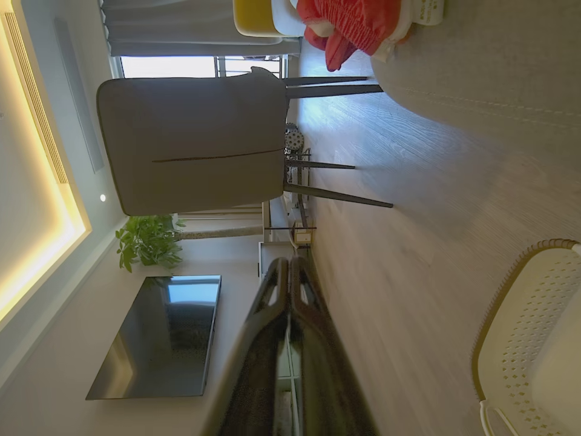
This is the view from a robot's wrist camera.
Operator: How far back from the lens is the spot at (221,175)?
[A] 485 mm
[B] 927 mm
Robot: [B]
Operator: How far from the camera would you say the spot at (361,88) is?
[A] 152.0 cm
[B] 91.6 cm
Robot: [B]
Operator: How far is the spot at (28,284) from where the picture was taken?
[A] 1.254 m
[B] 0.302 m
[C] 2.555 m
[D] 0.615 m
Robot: [C]
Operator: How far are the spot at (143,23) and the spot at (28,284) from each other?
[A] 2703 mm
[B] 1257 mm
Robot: [A]
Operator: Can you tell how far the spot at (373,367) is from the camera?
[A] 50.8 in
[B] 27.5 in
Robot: [A]
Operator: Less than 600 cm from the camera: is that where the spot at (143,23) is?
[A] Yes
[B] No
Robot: [A]
